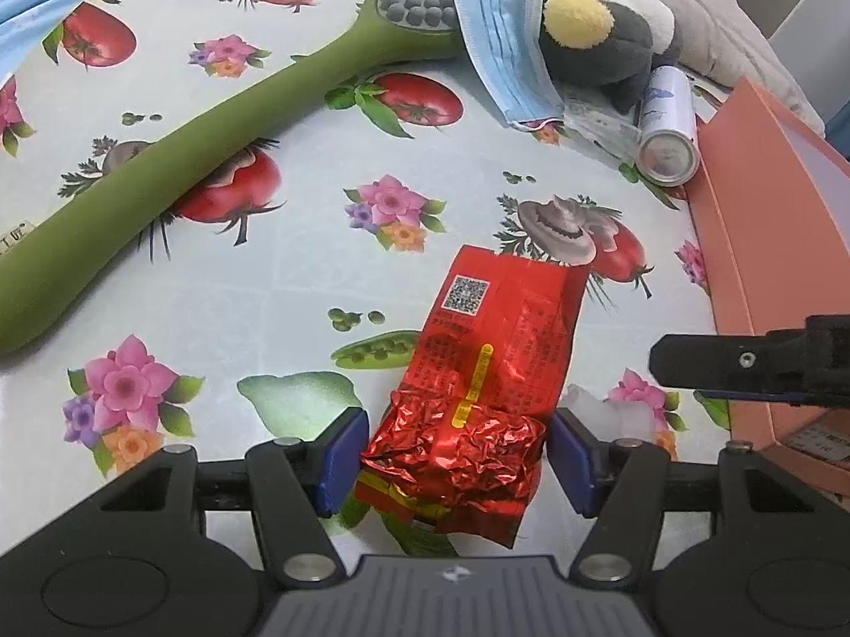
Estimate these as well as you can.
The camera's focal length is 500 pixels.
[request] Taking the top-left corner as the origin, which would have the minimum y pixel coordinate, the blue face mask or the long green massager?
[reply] The blue face mask
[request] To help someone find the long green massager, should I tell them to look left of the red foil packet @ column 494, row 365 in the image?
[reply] Yes
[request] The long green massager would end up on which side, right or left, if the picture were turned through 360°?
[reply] Left
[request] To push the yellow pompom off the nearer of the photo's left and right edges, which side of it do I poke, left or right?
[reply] Left
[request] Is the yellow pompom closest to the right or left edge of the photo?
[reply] Right
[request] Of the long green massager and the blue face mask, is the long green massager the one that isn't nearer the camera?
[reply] No
